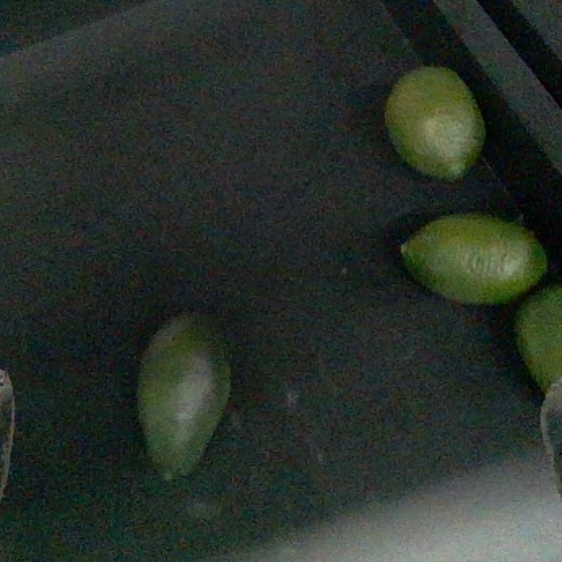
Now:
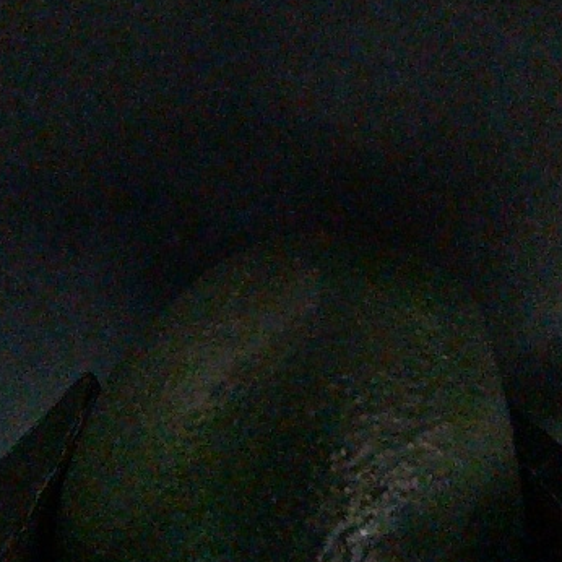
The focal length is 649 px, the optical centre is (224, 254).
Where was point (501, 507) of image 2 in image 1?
on the gripper
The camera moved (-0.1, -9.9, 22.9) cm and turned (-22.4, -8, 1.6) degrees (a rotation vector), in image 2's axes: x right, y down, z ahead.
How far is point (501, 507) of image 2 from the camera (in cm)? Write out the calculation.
Same point in image 1: it moves with the camera, so can't triangulate
Depth by eye ≈ 6.8 cm
